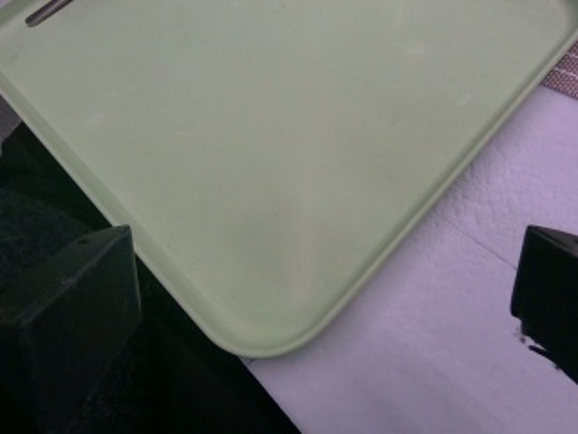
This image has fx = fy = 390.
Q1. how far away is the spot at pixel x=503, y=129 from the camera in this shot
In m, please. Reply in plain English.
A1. The range from the camera to the spot at pixel x=503, y=129 is 0.19 metres.

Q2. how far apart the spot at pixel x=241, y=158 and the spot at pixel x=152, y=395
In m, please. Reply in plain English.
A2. The spot at pixel x=152, y=395 lies at a distance from the spot at pixel x=241, y=158 of about 0.13 metres.

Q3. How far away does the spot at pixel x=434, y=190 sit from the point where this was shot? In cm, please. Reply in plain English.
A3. The z-distance from the camera to the spot at pixel x=434, y=190 is 18 centimetres.

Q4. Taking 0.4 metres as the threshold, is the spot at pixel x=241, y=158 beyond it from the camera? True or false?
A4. false

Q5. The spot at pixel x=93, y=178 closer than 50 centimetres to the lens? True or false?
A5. true

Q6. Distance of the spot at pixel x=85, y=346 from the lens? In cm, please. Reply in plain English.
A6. Along the camera's viewing axis, the spot at pixel x=85, y=346 is 7 centimetres out.

